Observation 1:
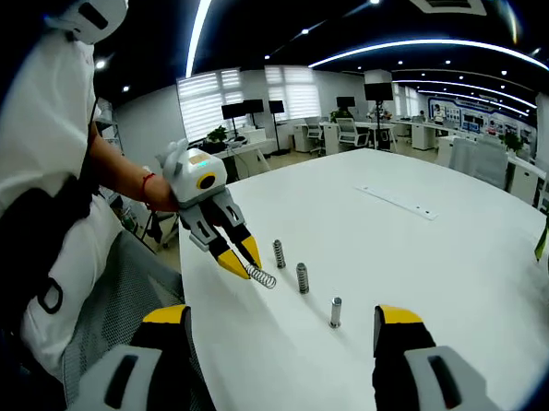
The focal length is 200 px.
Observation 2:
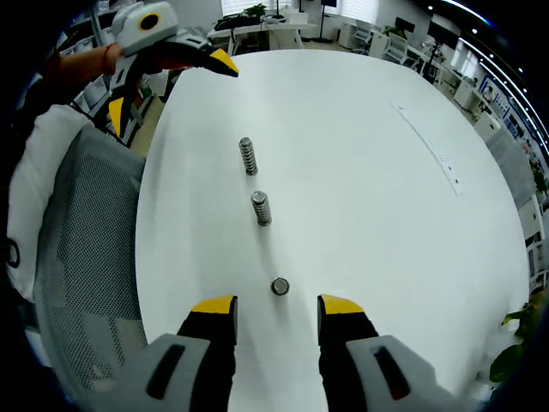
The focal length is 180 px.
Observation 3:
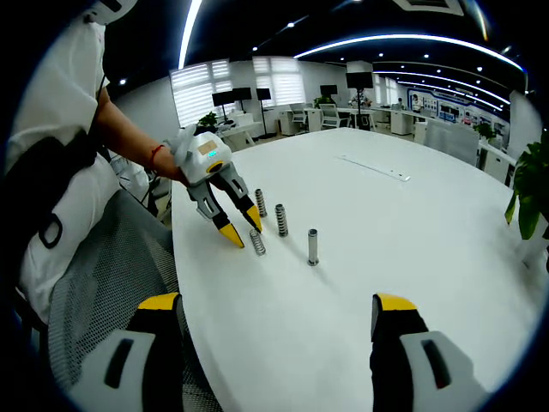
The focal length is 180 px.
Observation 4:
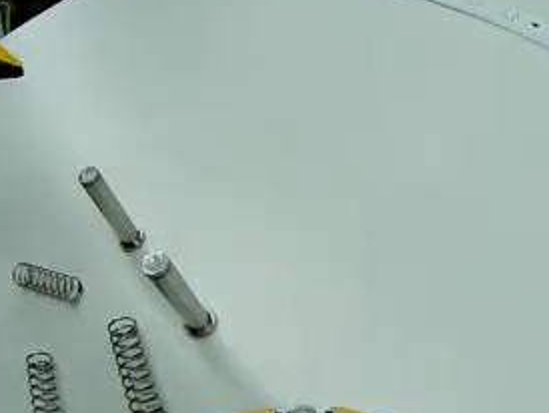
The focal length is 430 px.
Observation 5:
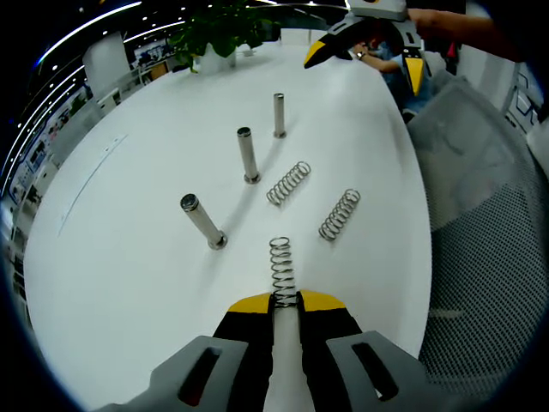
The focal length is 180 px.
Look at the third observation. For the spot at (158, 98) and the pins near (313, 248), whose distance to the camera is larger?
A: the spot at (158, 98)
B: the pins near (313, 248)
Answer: A
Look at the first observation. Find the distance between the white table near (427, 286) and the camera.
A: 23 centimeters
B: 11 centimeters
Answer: A
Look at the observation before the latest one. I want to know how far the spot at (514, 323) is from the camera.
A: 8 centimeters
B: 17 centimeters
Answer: B
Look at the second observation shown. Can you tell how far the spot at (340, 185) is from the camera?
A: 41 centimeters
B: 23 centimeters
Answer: B
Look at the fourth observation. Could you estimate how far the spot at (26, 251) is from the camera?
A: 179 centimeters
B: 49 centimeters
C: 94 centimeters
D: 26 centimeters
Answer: D
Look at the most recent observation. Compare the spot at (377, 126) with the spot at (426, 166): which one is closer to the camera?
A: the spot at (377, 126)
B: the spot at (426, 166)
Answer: B
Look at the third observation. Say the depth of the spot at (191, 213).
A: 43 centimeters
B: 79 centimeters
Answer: A
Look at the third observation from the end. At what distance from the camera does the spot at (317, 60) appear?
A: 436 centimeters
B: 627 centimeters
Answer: A
